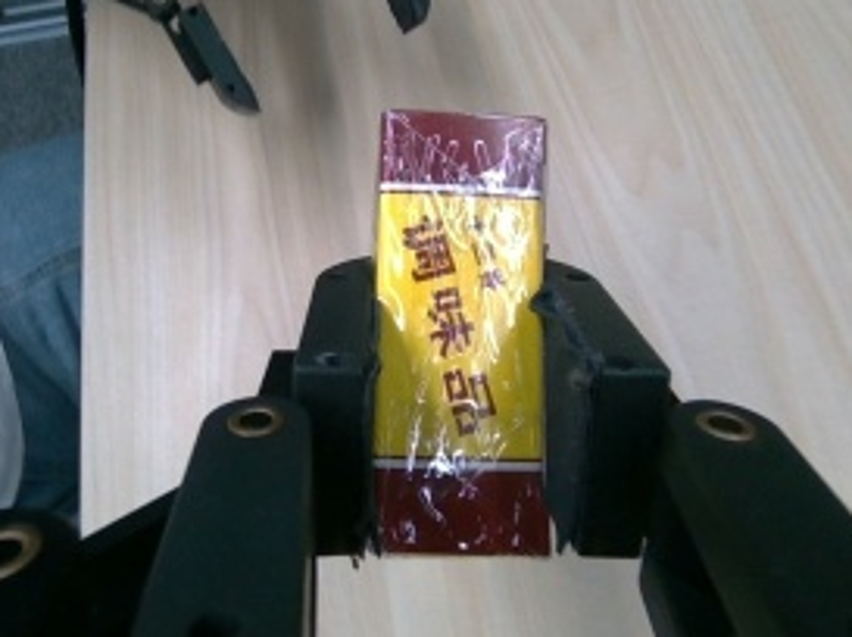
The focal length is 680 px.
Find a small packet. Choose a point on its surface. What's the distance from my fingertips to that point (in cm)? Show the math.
Where the fingertips would meet: pixel (436, 301), depth ≈ 11.2 cm
Small packet: pixel (460, 245), depth ≈ 9.3 cm
Ahead = object depth - fingertip depth = 9.3 - 11.2 = -1.9 cm
Right of the fingertips ≈ 0.2 cm
Down from the fingertips ≈ -0.9 cm
Total distance = √(ahead² + right² + down²) = √((-1.9)² + 0.2² + (-0.9)²) = 2.1 cm
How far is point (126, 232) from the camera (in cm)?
29.3
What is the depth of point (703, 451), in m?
0.07
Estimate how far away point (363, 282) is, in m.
0.10
